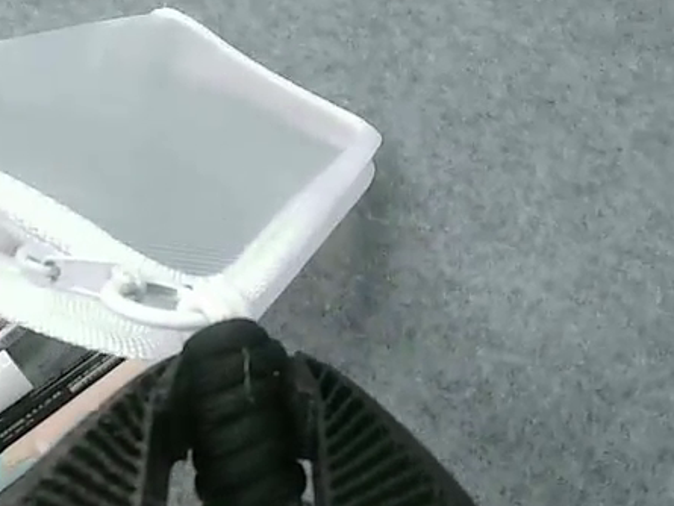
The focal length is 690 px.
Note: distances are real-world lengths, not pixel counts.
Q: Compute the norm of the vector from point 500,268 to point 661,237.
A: 88 millimetres
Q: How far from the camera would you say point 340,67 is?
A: 347 millimetres
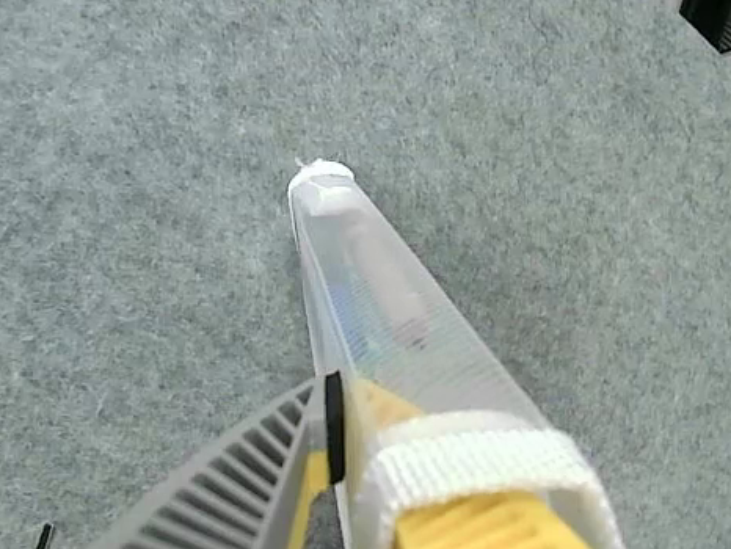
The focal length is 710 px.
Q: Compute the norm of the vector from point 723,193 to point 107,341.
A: 357 millimetres
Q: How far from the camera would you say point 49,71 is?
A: 274 millimetres
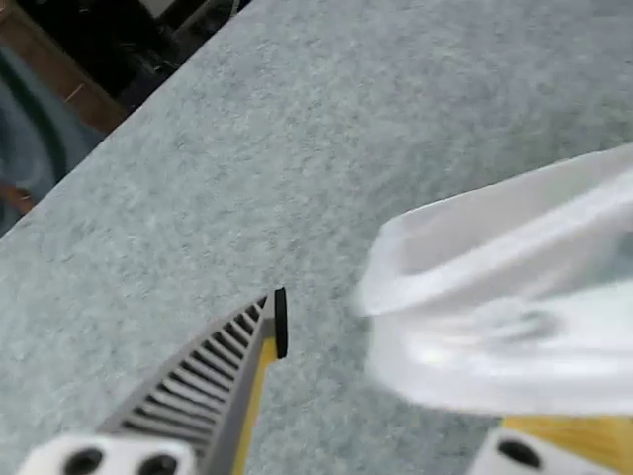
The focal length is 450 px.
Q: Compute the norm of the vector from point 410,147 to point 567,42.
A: 118 millimetres
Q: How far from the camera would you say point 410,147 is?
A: 294 millimetres
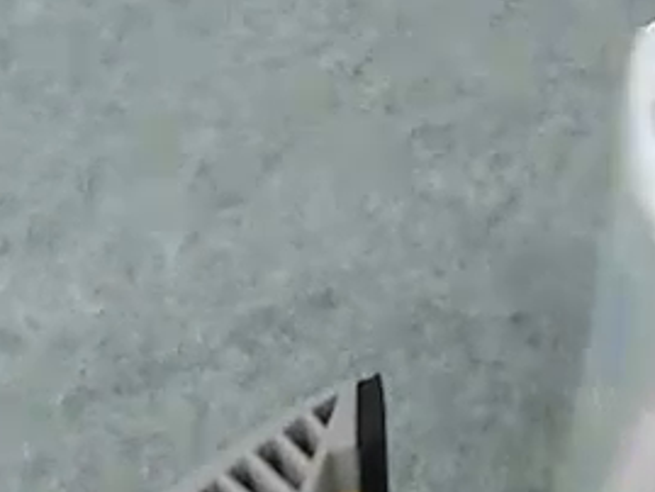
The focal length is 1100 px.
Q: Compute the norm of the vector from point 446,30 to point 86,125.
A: 151 millimetres
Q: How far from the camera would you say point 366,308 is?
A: 392 millimetres
